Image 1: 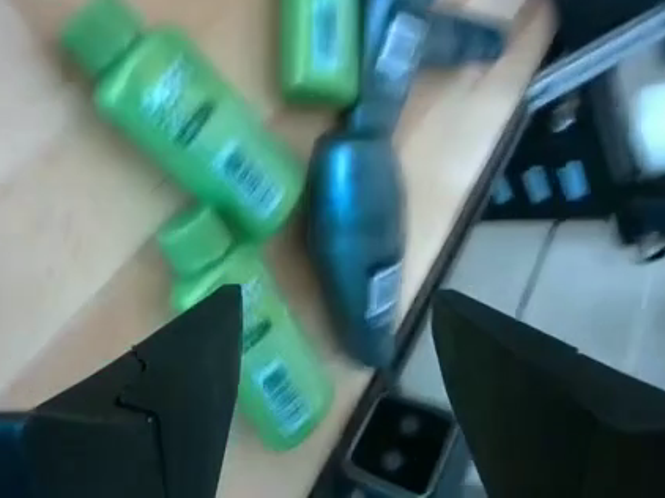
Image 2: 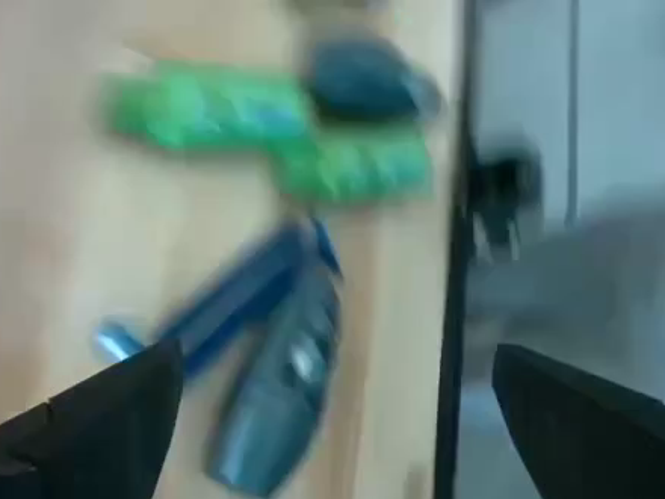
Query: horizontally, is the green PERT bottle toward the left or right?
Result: Left.
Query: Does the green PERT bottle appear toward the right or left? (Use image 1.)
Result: Left.
